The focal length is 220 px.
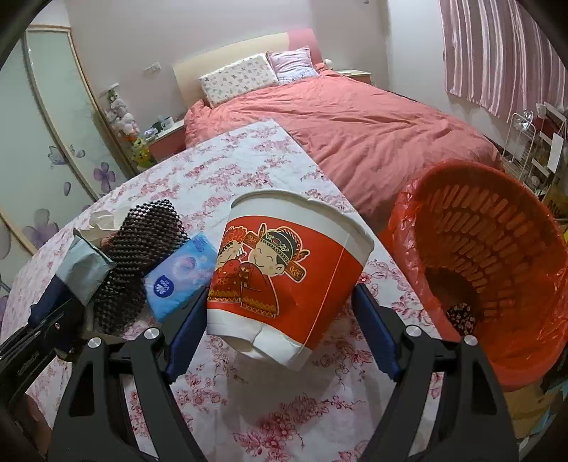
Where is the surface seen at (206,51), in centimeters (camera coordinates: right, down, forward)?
(-72.5, -168.6, 144.7)

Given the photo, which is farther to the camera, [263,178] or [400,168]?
[400,168]

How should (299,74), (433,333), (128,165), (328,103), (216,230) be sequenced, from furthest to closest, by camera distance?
(128,165) → (299,74) → (328,103) → (216,230) → (433,333)

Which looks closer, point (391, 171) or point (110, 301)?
point (110, 301)

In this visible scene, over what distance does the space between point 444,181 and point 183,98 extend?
2244mm

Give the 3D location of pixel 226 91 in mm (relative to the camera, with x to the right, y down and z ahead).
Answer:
(-495, -1195, 1562)

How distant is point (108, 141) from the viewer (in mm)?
1511

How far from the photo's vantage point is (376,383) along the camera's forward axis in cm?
9.4

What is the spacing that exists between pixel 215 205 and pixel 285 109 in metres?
1.142

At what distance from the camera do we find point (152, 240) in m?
0.177

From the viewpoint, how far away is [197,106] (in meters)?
1.567

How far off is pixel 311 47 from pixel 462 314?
2435mm

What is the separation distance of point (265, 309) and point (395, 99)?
4.721 feet

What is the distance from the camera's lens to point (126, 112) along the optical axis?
1432 mm

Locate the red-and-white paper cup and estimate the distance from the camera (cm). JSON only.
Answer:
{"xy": [287, 269], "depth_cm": 9.4}

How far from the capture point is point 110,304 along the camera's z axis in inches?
5.57

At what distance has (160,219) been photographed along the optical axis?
0.195 meters

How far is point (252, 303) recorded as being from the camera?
0.091m
